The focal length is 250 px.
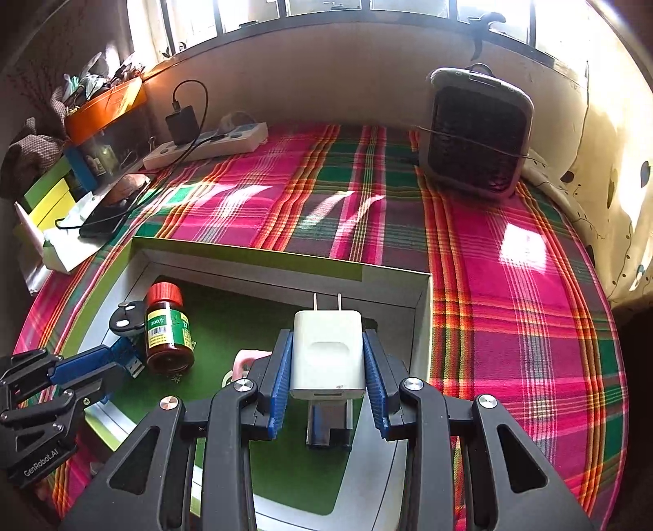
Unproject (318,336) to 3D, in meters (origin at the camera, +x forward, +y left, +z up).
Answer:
(0.112, 0.003, -0.028)

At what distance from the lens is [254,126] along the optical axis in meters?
0.35

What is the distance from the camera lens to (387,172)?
269mm

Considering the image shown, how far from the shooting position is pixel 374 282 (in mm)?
141

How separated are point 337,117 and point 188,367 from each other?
43.3 cm

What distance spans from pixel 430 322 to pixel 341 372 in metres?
0.05

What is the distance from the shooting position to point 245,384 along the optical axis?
0.258ft

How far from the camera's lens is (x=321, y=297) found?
6.24 inches

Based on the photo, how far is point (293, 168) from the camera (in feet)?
0.95

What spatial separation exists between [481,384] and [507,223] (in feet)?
0.57

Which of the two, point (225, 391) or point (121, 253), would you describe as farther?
point (121, 253)

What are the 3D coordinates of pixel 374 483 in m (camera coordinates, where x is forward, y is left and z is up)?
(0.092, -0.025, -0.106)

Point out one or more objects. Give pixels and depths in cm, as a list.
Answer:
- white charger (327, 353): 10.7 cm
- brown bottle (166, 326): 12.4 cm
- tray (422, 322): 12.5 cm

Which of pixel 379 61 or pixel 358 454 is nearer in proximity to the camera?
pixel 358 454

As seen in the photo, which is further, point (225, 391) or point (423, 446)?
point (225, 391)

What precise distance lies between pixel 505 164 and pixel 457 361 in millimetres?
197

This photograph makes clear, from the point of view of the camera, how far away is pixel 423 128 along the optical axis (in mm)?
214

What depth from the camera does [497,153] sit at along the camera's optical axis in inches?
7.14
